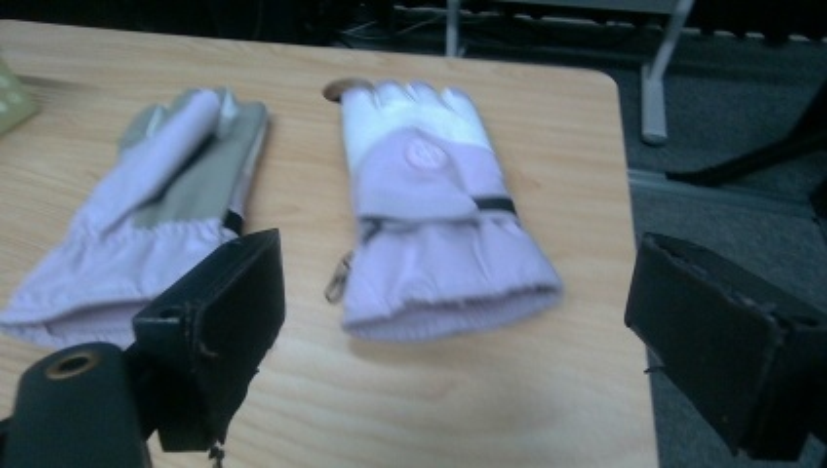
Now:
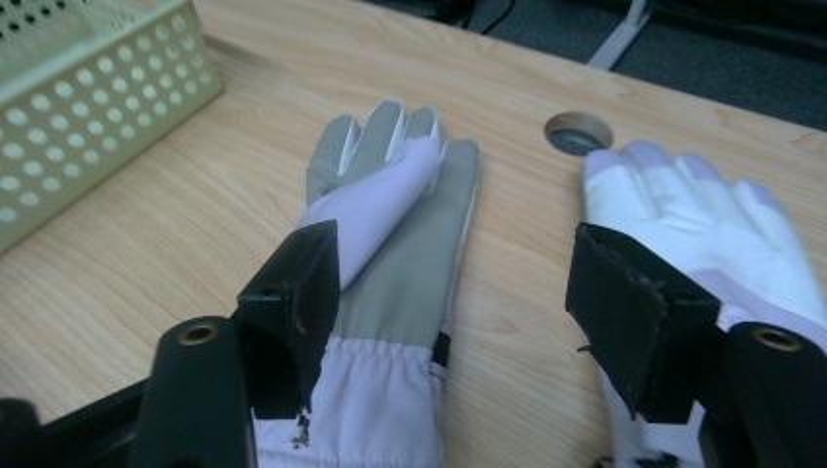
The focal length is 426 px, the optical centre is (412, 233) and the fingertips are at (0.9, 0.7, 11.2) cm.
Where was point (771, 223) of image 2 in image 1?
[458, 103]
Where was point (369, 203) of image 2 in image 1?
[163, 143]
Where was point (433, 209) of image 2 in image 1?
[225, 143]
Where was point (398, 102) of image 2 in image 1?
[199, 88]
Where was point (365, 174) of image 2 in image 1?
[162, 128]
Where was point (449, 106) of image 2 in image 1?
[248, 90]
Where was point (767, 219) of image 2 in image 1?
[457, 102]
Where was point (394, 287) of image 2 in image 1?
[191, 192]
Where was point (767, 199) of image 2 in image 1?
[461, 94]
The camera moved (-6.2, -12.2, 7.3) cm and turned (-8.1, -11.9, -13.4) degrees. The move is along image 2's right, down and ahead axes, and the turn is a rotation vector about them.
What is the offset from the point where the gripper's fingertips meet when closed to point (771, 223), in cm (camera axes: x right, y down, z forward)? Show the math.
Same point in image 1: (458, 103)
Lens distortion: small
With the camera's turn undone = (458, 103) rotated by (8.1, 11.9, 13.4) degrees = (596, 52)
Parallax in x = 596 − 771 = -175 px
Pixels from centre = 596 − 412 = 184 px
Depth = (focal length × move right − pixels from centre × move ahead) / parallax = (426 × (-6.2) − 184 × 7.3) / (-175) = (-2641.2 − 1343.2) / (-175) = -3984.4 / (-175) = 22.8 cm
Right of the camera ≈ 19.5 cm
Down from the camera ≈ -0.6 cm
From the fingertips = (right, down, depth) − fingertips = (19.5, -0.6, 22.8) − (0.9, 0.7, 11.2) = (18.6, -1.3, 11.6) cm
Would the fingertips close on that exact spot? no
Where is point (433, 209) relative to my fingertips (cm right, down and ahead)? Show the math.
Same point in image 1: (225, 143)
Lens distortion: small
With the camera's turn undone = (225, 143) rotated by (8.1, 11.9, 13.4) degrees = (348, 55)
Parallax in y = 55 − 209 = -154 px
Pixels from centre = 55 − 233 = -178 px
Depth = (focal length × move down − pixels from centre × move ahead) / parallax = (426 × (-12.2) − (-178) × 7.3) / (-154) = (-5197.2 − (-1299.4)) / (-154) = -3897.8 / (-154) = 25.3 cm
Right of the camera = (x − centre x) × depth / focal length = (433 − 412) × 25.3 / 426 = 1.2 cm
Down from the camera = (y − centre y) × depth / focal length = (209 − 233) × 25.3 / 426 = -1.4 cm
From the fingertips = (right, down, depth) − fingertips = (1.2, -1.4, 25.3) − (0.9, 0.7, 11.2) = (0.3, -2.1, 14.1) cm
Would the fingertips close on that exact spot? no
